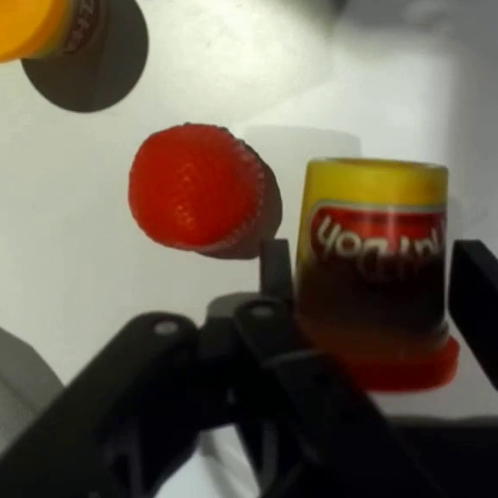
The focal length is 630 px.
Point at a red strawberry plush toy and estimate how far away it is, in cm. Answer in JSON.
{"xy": [197, 185], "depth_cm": 18.8}
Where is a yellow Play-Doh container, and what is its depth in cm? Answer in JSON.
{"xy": [376, 197], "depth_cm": 14.8}
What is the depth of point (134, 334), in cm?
11.5
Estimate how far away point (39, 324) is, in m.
0.251
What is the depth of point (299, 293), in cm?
15.9
